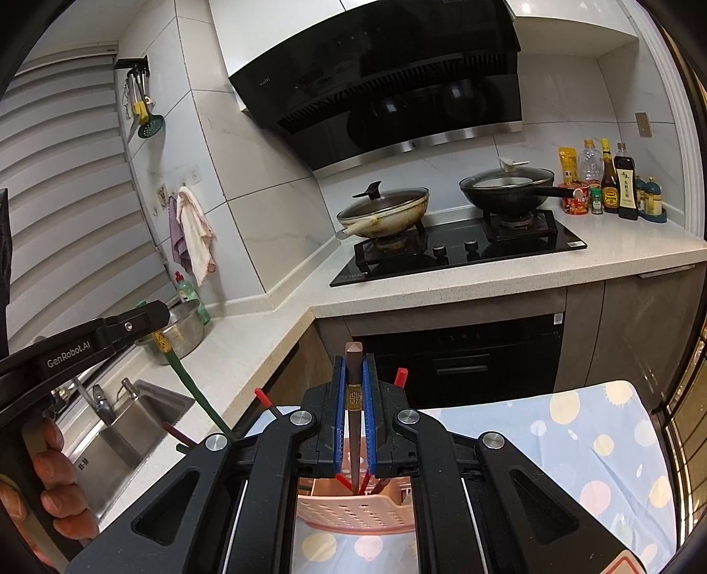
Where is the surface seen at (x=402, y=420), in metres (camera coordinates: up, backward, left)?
(-0.037, -0.076, -0.014)

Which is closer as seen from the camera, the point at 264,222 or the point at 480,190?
the point at 480,190

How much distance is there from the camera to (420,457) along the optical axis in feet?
0.201

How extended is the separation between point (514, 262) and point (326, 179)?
88.2 centimetres

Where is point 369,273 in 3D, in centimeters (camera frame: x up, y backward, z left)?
(6.7, -80.3, -4.2)

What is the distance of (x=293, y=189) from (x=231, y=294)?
46.6cm

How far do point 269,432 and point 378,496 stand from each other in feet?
0.519

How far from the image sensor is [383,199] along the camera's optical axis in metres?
0.819

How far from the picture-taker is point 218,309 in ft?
2.965

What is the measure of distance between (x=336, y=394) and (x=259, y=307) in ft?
2.573

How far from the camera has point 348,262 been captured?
3.155 feet

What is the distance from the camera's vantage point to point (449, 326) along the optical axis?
661 mm

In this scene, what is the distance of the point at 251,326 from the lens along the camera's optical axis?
2.487 ft

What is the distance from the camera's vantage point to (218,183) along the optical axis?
0.657 m

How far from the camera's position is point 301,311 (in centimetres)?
73.7

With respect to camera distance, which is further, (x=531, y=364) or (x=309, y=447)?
(x=531, y=364)

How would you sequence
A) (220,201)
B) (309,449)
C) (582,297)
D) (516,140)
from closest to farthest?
(309,449) < (582,297) < (220,201) < (516,140)

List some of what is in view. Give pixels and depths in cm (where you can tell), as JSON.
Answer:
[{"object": "brown chopstick", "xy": [353, 436]}, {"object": "pink perforated basket", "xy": [353, 514], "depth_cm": 19.9}, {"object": "dotted tablecloth", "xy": [575, 451]}]
